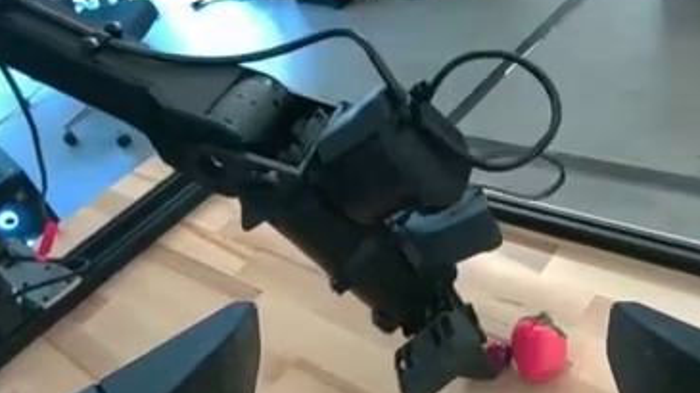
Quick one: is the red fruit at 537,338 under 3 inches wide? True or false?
True.

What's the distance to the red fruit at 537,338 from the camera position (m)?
0.481 meters.

